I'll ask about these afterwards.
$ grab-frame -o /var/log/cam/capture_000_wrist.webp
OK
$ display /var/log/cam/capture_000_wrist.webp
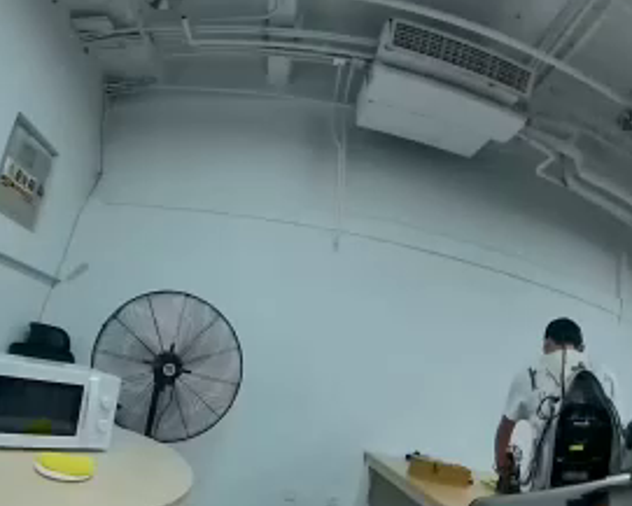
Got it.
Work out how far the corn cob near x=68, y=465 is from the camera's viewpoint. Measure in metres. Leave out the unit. 0.60
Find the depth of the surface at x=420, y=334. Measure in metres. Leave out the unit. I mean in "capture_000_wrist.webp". 2.44
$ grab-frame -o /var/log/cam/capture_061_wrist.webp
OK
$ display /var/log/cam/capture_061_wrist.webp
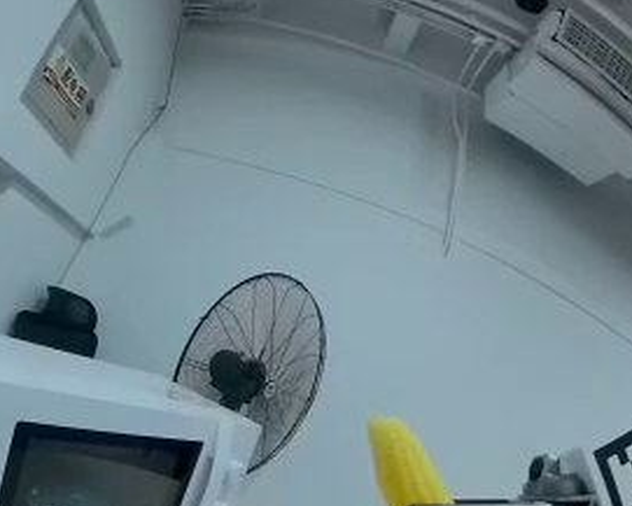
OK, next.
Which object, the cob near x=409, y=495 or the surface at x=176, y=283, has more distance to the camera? surface at x=176, y=283
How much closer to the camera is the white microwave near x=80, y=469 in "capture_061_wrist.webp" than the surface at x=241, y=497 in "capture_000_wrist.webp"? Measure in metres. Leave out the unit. 1.58
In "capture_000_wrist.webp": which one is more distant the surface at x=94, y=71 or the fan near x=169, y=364 surface at x=94, y=71
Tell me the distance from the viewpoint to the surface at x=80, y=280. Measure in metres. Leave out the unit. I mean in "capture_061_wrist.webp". 1.56
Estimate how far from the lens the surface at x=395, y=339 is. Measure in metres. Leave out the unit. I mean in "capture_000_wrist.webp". 2.39
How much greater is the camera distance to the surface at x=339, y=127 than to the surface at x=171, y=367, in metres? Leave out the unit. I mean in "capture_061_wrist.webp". 0.64
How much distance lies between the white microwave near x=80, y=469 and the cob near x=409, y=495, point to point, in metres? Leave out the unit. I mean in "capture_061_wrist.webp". 0.33
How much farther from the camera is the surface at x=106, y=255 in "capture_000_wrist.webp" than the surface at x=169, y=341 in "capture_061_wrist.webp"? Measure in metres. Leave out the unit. 0.58
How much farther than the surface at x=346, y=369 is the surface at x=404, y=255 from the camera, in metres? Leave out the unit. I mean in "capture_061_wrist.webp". 0.26
